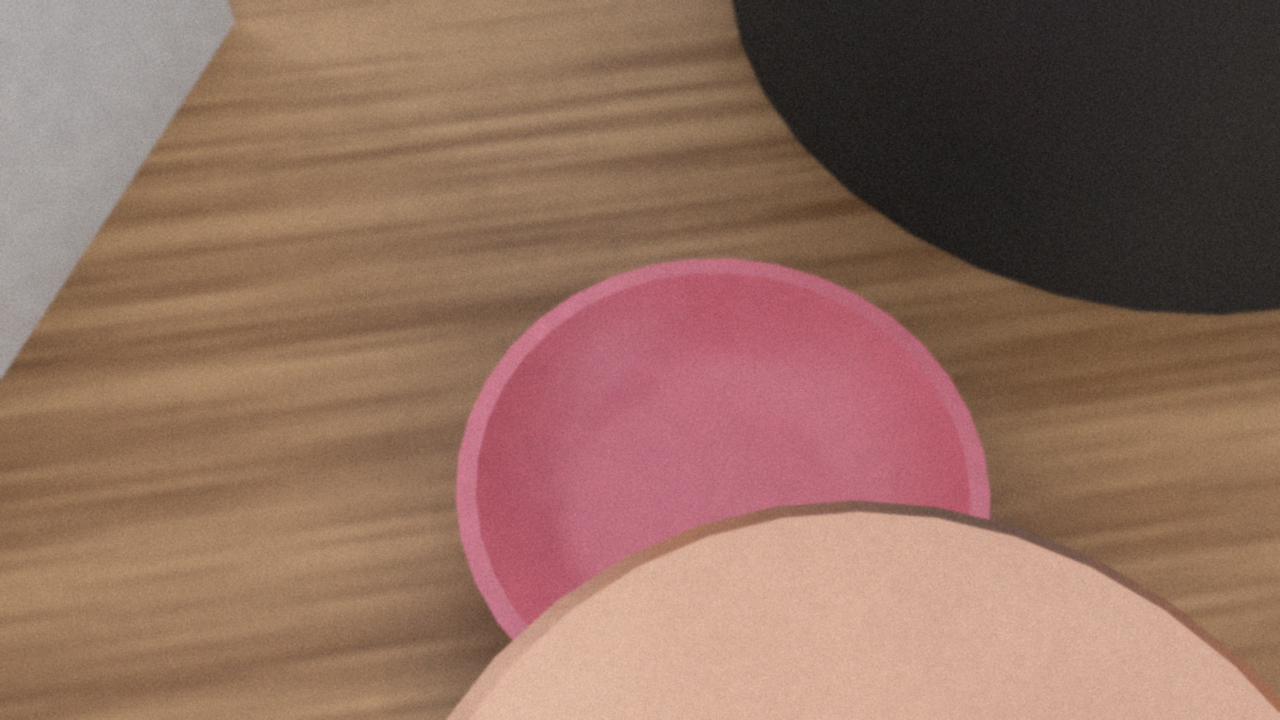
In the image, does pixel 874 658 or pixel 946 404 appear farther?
pixel 946 404

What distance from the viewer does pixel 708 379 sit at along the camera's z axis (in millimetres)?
239

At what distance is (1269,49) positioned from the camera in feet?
0.634

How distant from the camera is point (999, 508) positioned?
23.1cm

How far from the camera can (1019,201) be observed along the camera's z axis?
0.776ft

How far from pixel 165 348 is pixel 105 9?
0.195ft

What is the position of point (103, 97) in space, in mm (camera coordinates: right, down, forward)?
(-95, -47, 251)

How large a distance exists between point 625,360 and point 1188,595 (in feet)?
0.320

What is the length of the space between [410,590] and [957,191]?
0.374 feet

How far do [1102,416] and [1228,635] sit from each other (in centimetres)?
4.1

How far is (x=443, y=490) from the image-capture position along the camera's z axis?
0.233m

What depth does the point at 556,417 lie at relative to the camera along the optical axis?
23.0cm

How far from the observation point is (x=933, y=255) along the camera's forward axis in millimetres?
258

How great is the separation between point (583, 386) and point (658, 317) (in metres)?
0.017

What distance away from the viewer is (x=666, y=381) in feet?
0.781

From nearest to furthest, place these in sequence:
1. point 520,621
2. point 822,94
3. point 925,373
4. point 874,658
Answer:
point 874,658 → point 520,621 → point 925,373 → point 822,94

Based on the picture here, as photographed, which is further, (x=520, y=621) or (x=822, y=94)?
(x=822, y=94)

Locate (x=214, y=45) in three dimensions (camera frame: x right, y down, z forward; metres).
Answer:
(-0.085, -0.063, 0.283)

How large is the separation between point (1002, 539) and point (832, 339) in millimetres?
122

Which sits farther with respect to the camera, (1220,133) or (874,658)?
(1220,133)

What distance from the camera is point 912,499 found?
0.730 feet

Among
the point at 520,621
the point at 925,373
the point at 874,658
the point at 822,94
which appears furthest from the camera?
the point at 822,94

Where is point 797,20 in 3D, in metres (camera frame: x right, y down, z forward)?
(0.028, -0.060, 0.249)
